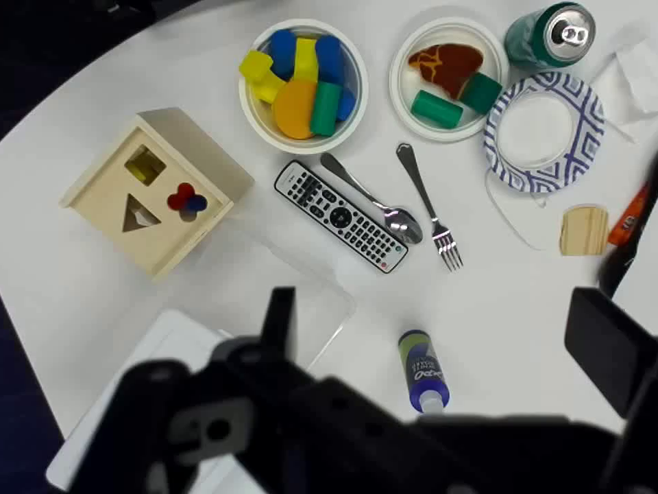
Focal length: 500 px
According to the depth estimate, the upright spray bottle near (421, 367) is 0.643 metres from the camera.
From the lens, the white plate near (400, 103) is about 0.651 metres away.
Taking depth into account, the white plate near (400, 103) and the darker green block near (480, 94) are 0.100 metres apart.
